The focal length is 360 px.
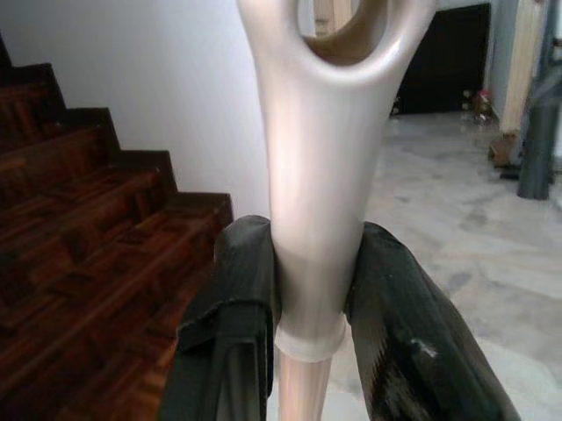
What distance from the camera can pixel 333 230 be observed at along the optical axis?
0.07 metres

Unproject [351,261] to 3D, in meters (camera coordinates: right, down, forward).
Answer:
(0.016, 0.012, 0.082)

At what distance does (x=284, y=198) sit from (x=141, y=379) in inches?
35.39

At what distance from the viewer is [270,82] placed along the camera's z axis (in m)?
0.06

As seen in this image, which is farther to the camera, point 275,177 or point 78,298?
point 78,298

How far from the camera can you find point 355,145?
6.4 cm

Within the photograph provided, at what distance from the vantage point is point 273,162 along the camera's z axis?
7.1 centimetres

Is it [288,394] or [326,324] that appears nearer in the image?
[326,324]

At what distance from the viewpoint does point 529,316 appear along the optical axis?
1.02 meters

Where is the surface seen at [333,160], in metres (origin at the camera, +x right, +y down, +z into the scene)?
(0.009, -0.009, 0.064)

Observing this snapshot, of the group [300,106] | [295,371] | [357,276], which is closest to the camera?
[300,106]

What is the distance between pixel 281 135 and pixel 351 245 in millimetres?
29

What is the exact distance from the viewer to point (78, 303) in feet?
2.77

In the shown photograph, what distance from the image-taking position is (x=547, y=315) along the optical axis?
39.97 inches

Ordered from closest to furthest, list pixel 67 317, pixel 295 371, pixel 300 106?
1. pixel 300 106
2. pixel 295 371
3. pixel 67 317

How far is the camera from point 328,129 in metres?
0.06

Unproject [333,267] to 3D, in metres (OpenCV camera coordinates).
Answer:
(0.011, 0.013, 0.080)

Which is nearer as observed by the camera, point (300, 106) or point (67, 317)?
point (300, 106)

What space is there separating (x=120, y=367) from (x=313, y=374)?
2.902ft

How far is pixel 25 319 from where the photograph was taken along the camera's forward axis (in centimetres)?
82.2

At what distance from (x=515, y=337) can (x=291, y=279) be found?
113.2 centimetres

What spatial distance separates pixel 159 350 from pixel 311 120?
0.93 m
